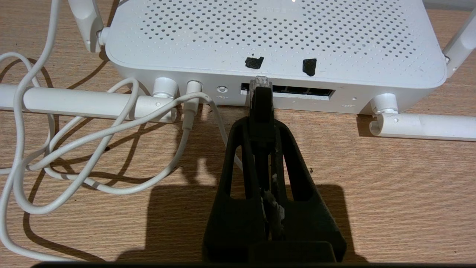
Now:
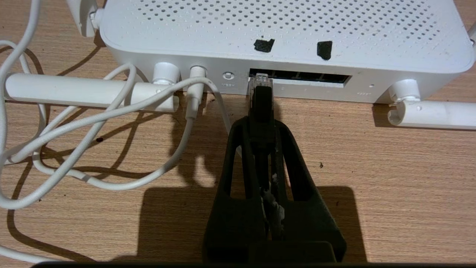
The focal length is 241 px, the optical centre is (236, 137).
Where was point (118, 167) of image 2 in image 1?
[124, 174]
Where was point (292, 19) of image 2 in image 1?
[280, 38]
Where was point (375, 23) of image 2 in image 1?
[357, 42]
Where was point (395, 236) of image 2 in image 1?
[379, 235]
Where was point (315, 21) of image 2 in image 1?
[301, 40]
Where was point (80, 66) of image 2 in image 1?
[87, 80]
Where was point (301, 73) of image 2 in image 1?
[288, 87]
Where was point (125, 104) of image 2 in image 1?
[130, 116]
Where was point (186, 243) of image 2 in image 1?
[186, 243]
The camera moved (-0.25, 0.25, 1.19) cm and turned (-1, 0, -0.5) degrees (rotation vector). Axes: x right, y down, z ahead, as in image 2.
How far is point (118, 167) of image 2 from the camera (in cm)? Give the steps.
Match in image 1: (124, 174)
Lens distortion: small
Without the rotation = (124, 174) rotated by (1, 0, 0.5) degrees = (124, 169)
Disparity in x = 124 − 118 = 6 px, too small to triangulate
Estimated depth ≈ 13.0 cm
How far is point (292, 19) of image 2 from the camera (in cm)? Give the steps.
Match in image 1: (280, 38)
Lens distortion: small
Without the rotation = (280, 38) rotated by (1, 0, 0.5) degrees = (281, 33)
Disparity in y = 33 − 19 = 14 px
Pixels from centre = 33 − 137 = -104 px
Depth = (focal length × move down − pixels from centre × move ahead) / disparity = (241 × 0.25 − (-104) × 1.19) / 14 = (60.25 − (-123.76)) / 14 = 184.01 / 14 = 13.1 cm
